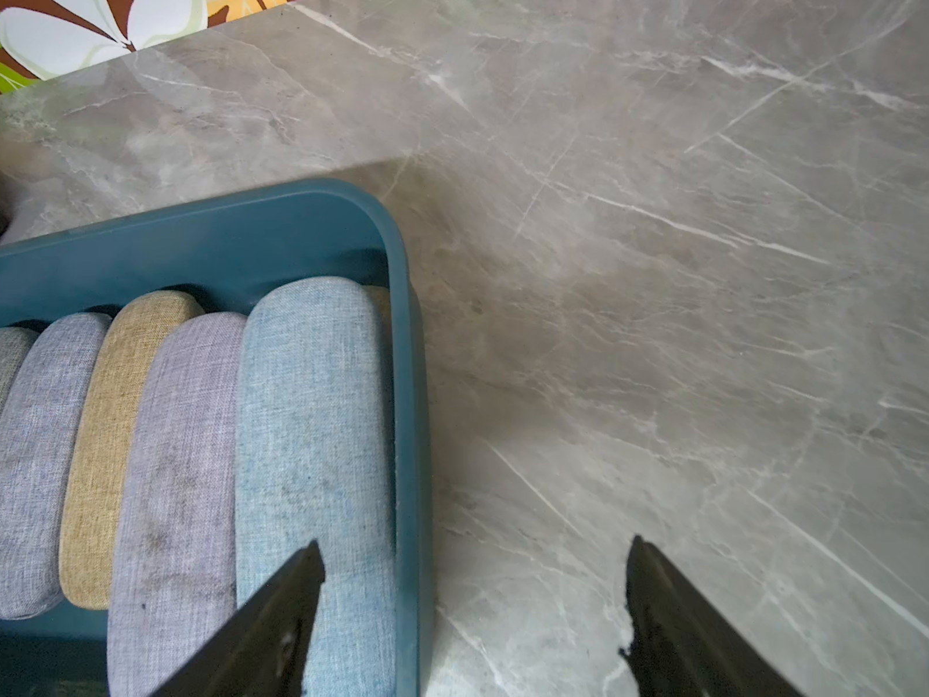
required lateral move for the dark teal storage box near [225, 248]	Left.
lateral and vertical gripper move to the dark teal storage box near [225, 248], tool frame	Left: 13.3 cm and up: 3.8 cm.
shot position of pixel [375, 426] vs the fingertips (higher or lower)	Higher.
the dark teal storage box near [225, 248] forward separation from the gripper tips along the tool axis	15.0 cm.
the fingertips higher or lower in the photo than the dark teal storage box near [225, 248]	Lower.
